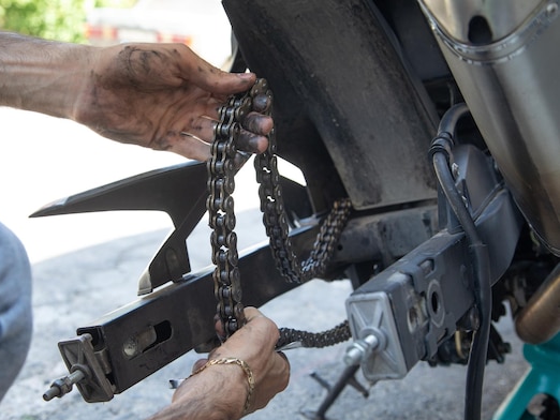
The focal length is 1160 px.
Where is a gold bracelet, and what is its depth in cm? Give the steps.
Position in the image: (245, 371)
Endpoints: (212, 359), (253, 392)
Apparent span = sqrt((253 - 212)^2 + (392 - 359)^2) = 53 px
True span ≈ 4.5 cm
Depth = focal length * true span / apparent span = 1160 * 4.5 / 53 = 98.5 cm
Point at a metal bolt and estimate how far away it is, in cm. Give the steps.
Position in the image: (63, 385)
Endpoints: (44, 399), (83, 372)
Apparent span = sqrt((83 - 44)^2 + (399 - 372)^2) = 47 px
True span ≈ 4.0 cm
Depth = focal length * true span / apparent span = 1160 * 4.0 / 47 = 98.7 cm
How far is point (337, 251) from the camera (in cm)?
125.7
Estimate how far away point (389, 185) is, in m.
1.222
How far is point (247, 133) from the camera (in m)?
1.079
